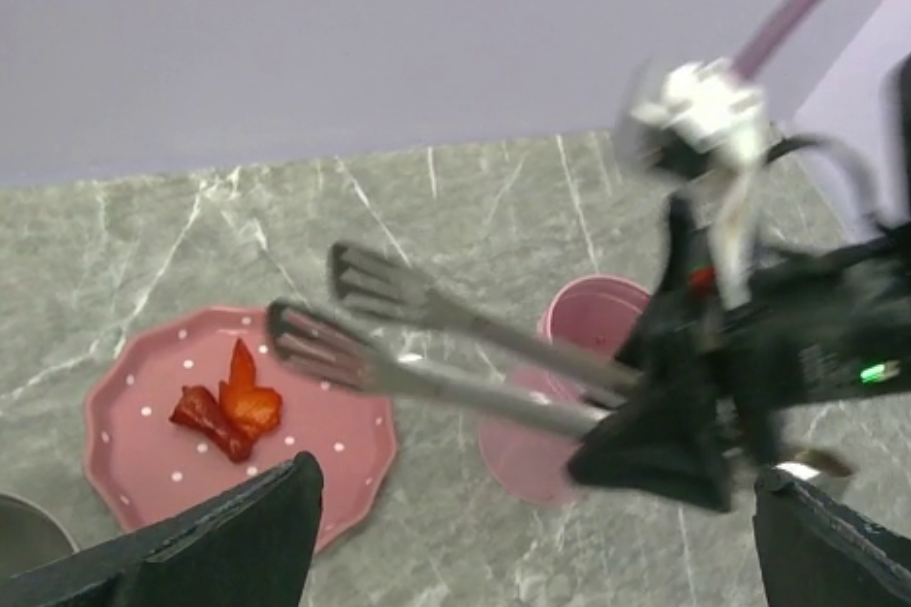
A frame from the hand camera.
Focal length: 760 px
Measured only along the gripper's pointing direction, how far away from the fingertips is the pink dotted plate at pixel (x=152, y=470)?
Options: 18.5 cm | 10.0 cm
18.5 cm
sideways move needed to align with the pink dotted plate at pixel (x=152, y=470)?
Options: 26.4 cm to the left | 26.4 cm to the right
26.4 cm to the left
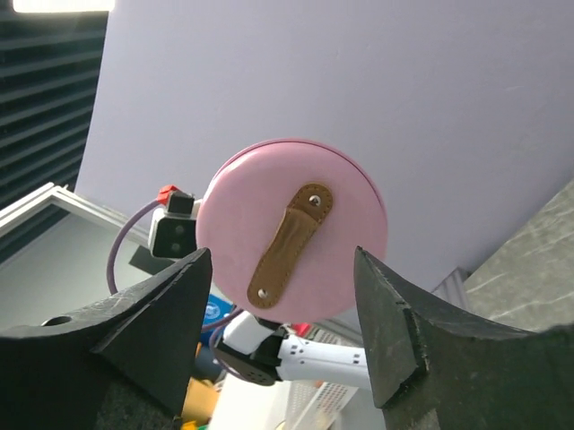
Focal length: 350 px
Measured only along the gripper's pointing direction, how far away from the fingertips is the pink container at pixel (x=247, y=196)?
Options: 4.3 cm | 2.0 cm | 0.9 cm
4.3 cm
sideways move needed to align with the pink container?
1.9 cm to the left.
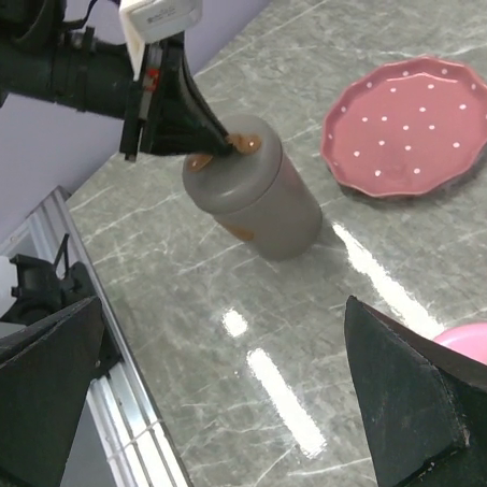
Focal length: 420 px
Measured only along the gripper's pointing direction, how far away from the fingertips is the grey container at pixel (x=255, y=194)?
Options: 22.1 cm | 12.2 cm | 39.8 cm | 6.8 cm
22.1 cm
sideways move needed to align with the pink container at pixel (x=475, y=341)?
Options: 15.5 cm to the right | 15.5 cm to the left
15.5 cm to the right
